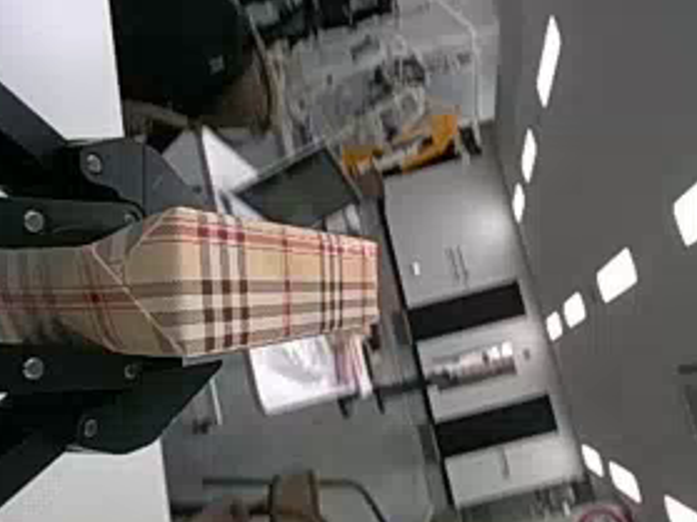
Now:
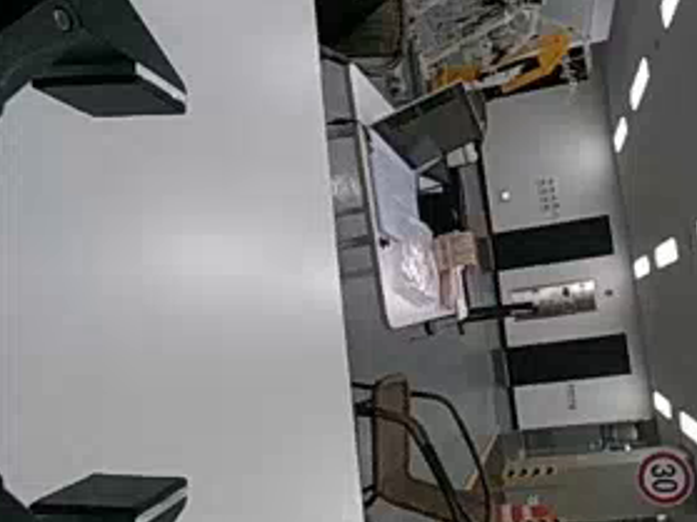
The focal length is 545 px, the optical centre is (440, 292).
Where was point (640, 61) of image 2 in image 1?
[526, 132]
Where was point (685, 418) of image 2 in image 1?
[615, 468]
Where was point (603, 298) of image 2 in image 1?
[521, 360]
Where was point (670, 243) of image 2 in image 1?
[576, 298]
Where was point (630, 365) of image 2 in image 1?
[557, 425]
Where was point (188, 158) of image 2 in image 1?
out of view
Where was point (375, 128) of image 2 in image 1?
[239, 195]
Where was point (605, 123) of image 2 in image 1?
[503, 193]
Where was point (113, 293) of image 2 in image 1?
out of view
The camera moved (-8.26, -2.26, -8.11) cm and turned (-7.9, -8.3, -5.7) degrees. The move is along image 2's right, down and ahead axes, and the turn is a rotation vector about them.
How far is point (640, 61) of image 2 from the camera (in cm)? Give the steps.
Match in image 1: (526, 132)
Lens distortion: small
Without the rotation = (526, 132) rotated by (7.9, 8.3, 5.7) degrees = (637, 53)
Disparity in y = 53 - 61 = -8 px, too small to triangulate
Depth ≈ 705.0 cm
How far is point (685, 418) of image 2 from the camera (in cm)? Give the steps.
Match in image 1: (615, 468)
Lens distortion: small
Without the rotation = (615, 468) rotated by (7.9, 8.3, 5.7) degrees = (683, 416)
Disparity in x = 683 - 685 = -2 px, too small to triangulate
Depth ≈ 738.4 cm
